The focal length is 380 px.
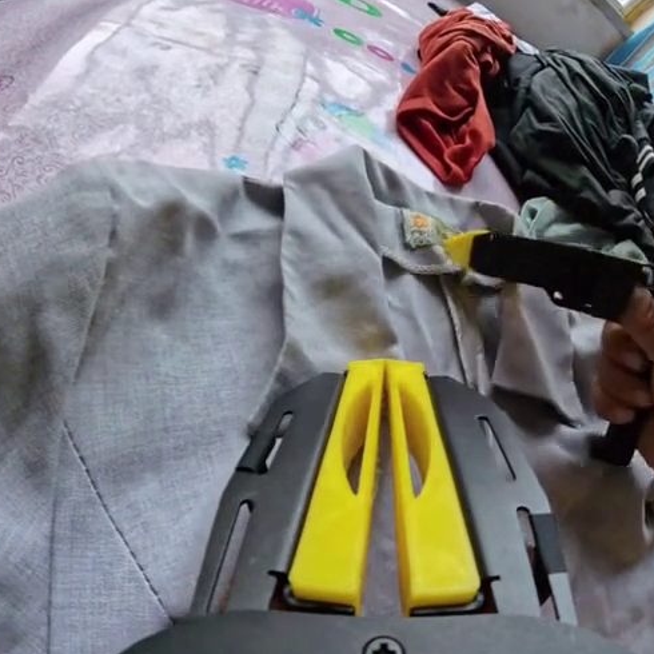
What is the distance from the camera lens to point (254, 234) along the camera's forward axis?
0.759ft

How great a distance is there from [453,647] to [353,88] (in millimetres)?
503

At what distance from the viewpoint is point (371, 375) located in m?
0.12

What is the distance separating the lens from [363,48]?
49.9cm

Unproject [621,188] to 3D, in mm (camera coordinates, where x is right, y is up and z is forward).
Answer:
(437, 226, 443)

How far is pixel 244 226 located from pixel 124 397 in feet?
0.42

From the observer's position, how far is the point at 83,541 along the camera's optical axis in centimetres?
10.7

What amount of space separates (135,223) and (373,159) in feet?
0.69

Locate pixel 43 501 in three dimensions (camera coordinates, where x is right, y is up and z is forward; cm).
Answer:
(-10.3, -5.7, 10.4)

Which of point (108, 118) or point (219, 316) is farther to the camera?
point (108, 118)

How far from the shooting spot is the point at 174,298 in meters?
0.19

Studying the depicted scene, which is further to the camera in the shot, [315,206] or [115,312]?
[315,206]

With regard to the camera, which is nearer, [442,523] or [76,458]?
[442,523]

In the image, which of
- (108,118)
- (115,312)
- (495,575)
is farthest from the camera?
(108,118)

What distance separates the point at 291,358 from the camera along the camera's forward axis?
0.19m

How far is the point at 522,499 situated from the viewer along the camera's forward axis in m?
0.07

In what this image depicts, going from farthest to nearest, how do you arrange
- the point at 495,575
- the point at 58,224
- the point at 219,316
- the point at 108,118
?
1. the point at 108,118
2. the point at 219,316
3. the point at 58,224
4. the point at 495,575

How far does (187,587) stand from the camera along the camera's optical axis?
11.2 cm

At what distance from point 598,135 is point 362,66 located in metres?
0.40

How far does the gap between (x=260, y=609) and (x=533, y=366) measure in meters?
0.27

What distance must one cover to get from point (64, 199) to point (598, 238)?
0.56 meters

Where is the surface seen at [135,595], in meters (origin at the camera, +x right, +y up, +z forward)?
(-0.071, -0.092, 0.103)

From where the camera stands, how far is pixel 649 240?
395 millimetres
